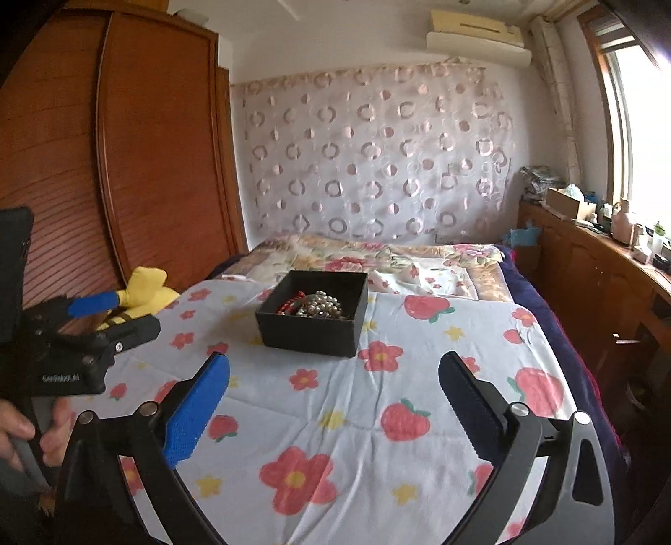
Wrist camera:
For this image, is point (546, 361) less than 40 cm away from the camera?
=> Yes
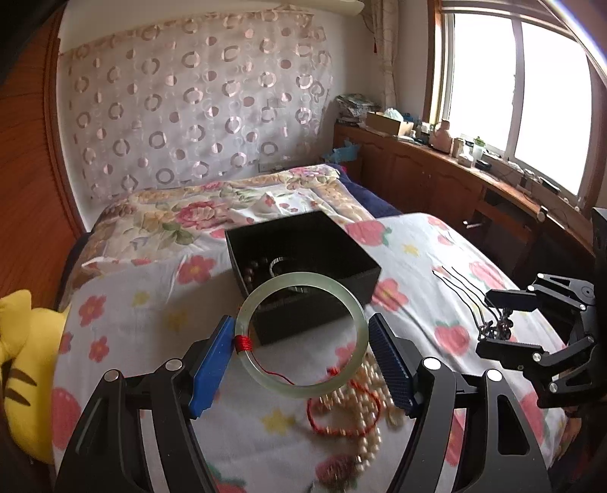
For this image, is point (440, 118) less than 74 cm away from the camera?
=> No
